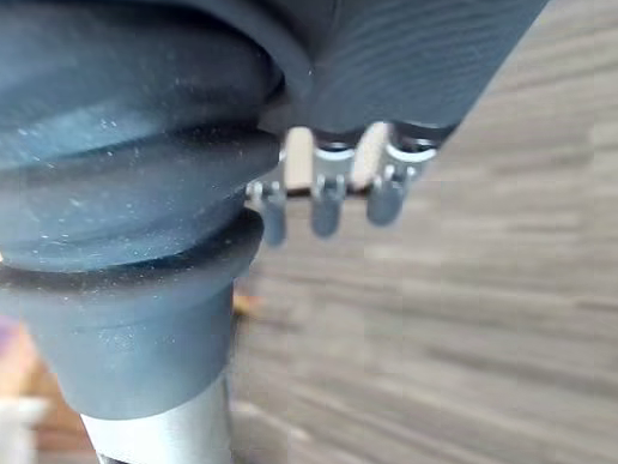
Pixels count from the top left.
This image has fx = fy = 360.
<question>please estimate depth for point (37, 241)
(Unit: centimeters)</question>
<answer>~5.1cm</answer>
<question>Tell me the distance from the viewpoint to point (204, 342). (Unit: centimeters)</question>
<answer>~7.2cm</answer>
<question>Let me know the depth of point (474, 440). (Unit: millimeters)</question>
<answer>~528mm</answer>
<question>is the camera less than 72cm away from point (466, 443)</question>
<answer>yep</answer>
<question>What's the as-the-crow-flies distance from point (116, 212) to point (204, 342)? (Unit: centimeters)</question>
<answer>~3.5cm</answer>
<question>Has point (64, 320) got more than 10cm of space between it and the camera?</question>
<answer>nope</answer>
